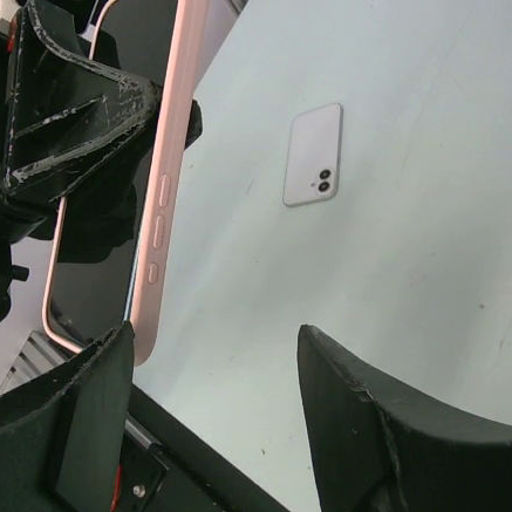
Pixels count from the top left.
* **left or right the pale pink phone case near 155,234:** left
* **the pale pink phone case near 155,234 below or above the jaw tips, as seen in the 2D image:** above
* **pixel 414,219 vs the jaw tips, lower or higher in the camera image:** higher
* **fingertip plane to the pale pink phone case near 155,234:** 3.0 centimeters
